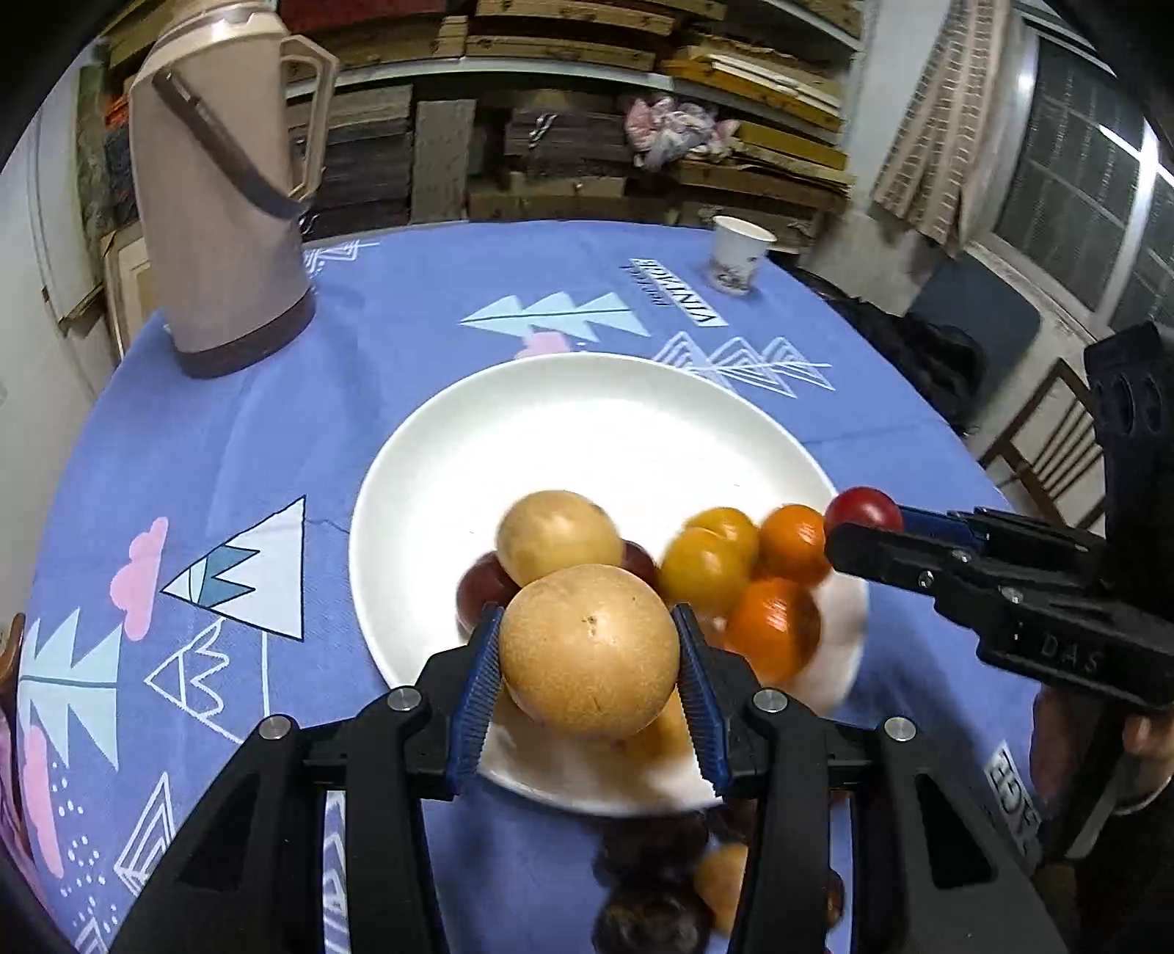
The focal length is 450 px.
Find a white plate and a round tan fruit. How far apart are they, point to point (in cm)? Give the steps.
White plate: pixel (654, 442), depth ≈ 28.1 cm
Round tan fruit: pixel (588, 637), depth ≈ 9.4 cm
Difference across the image ≈ 7.7 cm
Depth difference = 28.1 - 9.4 = 18.7 cm
Straight-line distance = sqrt(difference across the image^2 + depth difference^2) = sqrt(7.7^2 + 18.7^2) = 20.2 cm
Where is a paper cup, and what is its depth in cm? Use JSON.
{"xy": [739, 243], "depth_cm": 42.8}
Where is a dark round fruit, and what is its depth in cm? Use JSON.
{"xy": [483, 584], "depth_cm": 16.8}
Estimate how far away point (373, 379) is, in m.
0.303
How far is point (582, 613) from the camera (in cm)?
9.7
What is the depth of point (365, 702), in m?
0.168
